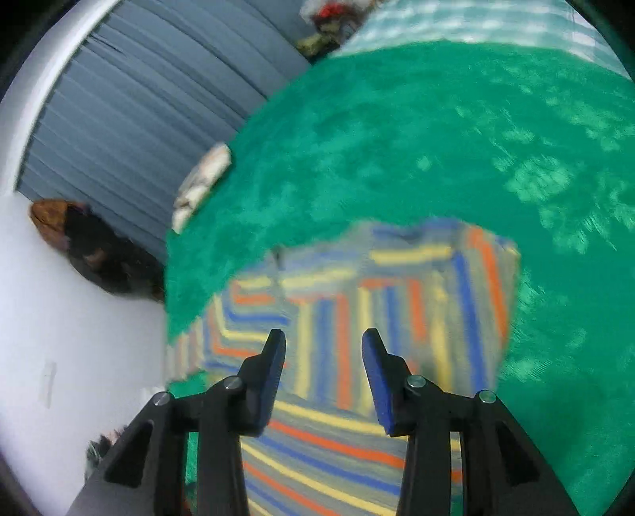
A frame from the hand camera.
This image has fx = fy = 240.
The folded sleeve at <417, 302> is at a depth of 18.1 cm.
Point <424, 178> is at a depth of 23.7 cm.
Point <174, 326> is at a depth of 49.8 cm.
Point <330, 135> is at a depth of 41.6 cm.
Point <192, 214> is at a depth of 79.2 cm.
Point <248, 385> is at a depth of 7.3 cm.
